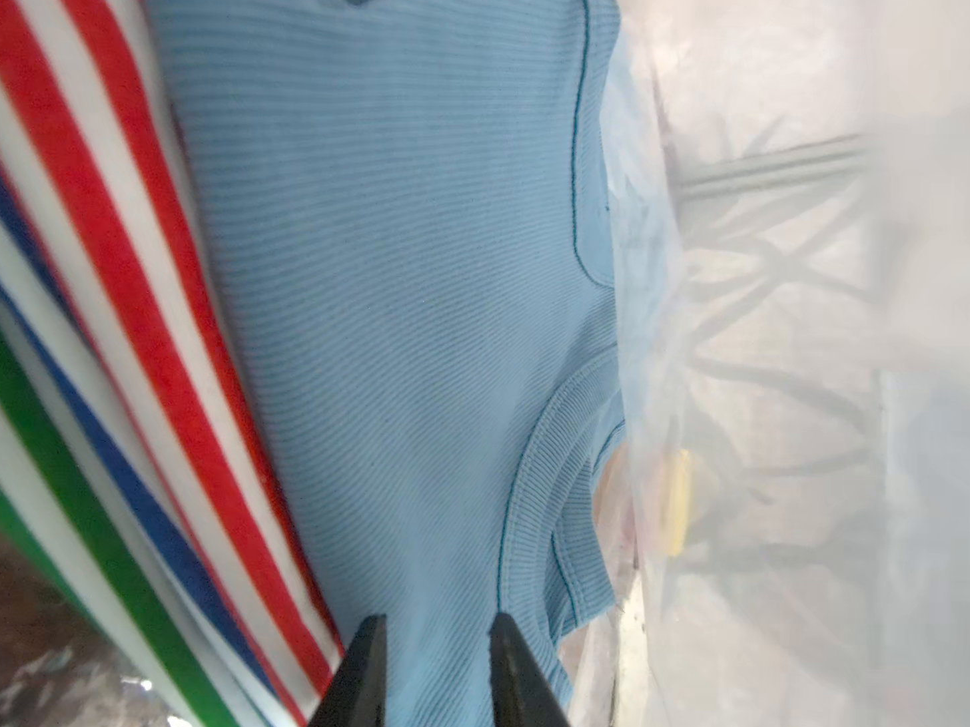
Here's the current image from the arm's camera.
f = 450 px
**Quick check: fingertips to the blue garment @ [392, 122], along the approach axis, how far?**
4.5 centimeters

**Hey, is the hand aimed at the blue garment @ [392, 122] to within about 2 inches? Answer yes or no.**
no

